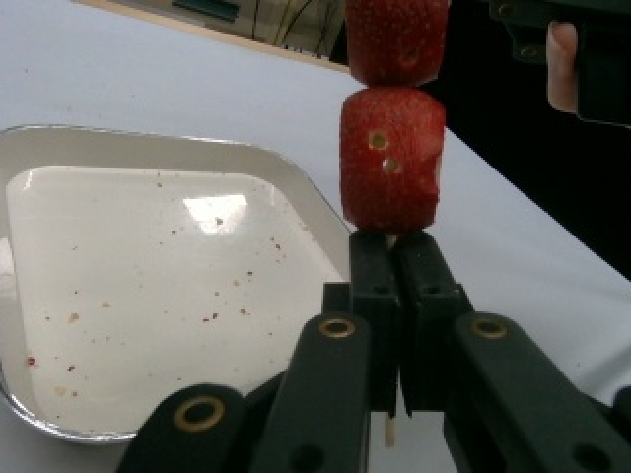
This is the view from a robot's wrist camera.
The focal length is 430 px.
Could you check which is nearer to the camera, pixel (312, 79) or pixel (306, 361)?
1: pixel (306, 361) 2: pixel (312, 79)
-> 1
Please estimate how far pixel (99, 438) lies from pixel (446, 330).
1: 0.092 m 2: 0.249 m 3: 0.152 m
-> 1
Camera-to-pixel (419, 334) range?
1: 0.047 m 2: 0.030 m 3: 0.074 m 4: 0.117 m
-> 3
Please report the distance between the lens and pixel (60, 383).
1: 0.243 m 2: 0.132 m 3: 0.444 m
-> 2
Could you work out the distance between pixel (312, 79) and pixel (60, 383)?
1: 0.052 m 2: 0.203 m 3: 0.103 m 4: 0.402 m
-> 4
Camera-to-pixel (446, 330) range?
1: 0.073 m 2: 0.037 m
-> 1
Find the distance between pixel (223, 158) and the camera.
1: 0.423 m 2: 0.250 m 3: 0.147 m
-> 2
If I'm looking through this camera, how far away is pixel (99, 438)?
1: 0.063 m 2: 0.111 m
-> 2
